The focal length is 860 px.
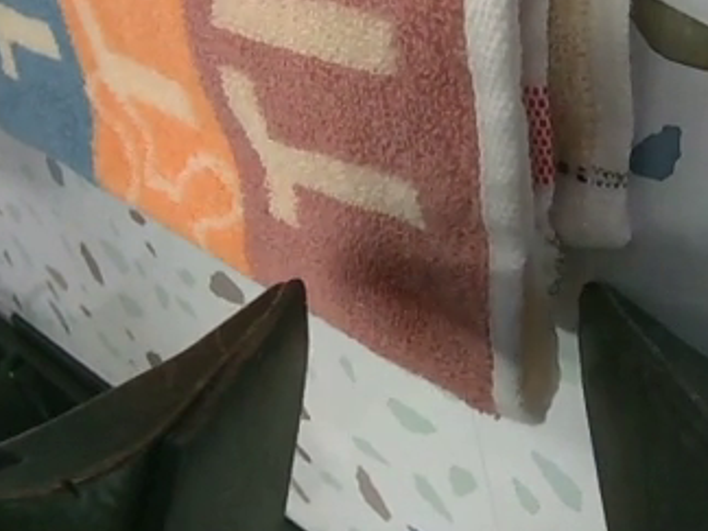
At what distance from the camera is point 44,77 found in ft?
0.76

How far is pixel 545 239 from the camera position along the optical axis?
0.13 metres

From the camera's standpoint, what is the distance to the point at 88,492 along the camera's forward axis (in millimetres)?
66

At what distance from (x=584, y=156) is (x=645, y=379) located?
39 mm

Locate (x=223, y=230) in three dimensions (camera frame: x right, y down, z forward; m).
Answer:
(-0.028, -0.008, 0.189)

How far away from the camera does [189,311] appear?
307 mm

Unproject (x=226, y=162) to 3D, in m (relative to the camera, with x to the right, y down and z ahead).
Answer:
(-0.025, -0.021, 0.176)

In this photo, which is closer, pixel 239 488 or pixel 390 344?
pixel 239 488

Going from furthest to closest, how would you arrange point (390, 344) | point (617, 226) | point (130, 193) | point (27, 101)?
point (27, 101) → point (130, 193) → point (390, 344) → point (617, 226)

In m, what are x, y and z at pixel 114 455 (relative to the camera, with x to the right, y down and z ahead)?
(-0.021, 0.016, 0.079)

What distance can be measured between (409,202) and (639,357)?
0.04 meters

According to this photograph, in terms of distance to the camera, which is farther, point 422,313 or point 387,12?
point 422,313

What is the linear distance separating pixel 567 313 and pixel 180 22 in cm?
8.8

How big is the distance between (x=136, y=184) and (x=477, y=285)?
0.11 m

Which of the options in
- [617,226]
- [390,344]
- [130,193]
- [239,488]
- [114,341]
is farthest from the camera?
[114,341]

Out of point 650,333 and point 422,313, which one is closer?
point 650,333

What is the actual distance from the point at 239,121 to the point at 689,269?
8.4cm

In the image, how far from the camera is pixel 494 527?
22.2 centimetres

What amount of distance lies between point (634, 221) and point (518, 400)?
3.6cm

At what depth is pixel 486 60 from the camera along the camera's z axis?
0.355 feet

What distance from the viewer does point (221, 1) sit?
0.14 meters

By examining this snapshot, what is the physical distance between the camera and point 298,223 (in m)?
0.16

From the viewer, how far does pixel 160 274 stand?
0.31 metres
